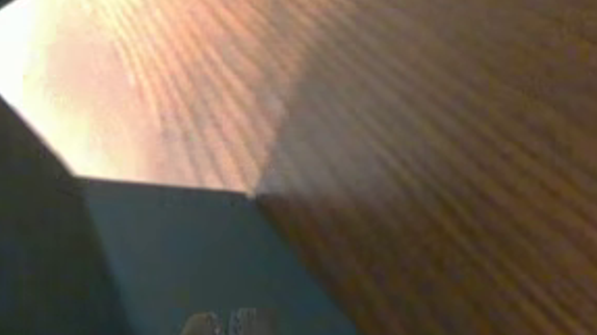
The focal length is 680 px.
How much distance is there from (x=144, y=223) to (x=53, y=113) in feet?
1.536

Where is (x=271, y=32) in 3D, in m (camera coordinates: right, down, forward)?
(-0.013, -0.060, 0.298)

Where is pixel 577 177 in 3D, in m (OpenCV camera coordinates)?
(0.066, 0.002, 0.170)

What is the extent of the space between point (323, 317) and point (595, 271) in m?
0.097

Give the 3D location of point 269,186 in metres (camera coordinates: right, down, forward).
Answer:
(-0.013, 0.008, 0.291)

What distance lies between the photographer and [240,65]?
0.321m

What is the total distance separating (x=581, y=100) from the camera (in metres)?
0.170

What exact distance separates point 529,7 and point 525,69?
1.7 centimetres

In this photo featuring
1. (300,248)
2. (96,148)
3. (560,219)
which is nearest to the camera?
(560,219)

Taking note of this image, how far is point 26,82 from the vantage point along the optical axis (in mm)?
811

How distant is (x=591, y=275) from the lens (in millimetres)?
166

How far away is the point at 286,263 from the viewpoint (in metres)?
0.262

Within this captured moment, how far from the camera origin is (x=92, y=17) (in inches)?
22.19

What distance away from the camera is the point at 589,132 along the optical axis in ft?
0.550

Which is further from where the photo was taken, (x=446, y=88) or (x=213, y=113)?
(x=213, y=113)

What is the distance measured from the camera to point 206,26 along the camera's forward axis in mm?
355

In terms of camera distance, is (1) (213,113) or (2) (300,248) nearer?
(2) (300,248)

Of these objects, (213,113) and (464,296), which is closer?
(464,296)

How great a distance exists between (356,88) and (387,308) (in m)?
0.076

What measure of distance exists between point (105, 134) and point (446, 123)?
356 millimetres

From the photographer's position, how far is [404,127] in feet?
0.728

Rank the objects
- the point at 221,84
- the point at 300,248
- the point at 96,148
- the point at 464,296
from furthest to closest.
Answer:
the point at 96,148, the point at 221,84, the point at 300,248, the point at 464,296

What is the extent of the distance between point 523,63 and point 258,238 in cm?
12.7
